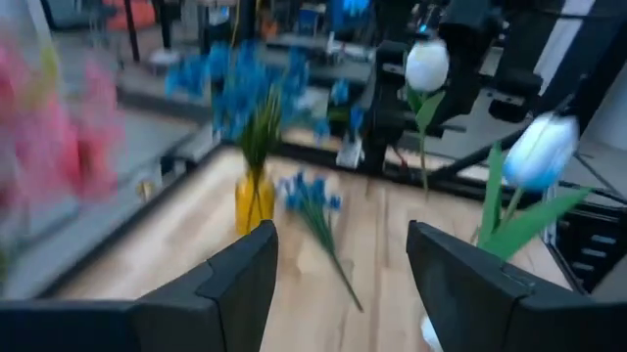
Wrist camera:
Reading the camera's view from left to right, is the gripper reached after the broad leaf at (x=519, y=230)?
No
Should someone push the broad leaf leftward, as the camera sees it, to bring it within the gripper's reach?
Yes
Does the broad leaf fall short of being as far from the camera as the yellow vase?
Yes
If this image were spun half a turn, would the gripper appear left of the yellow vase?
Yes
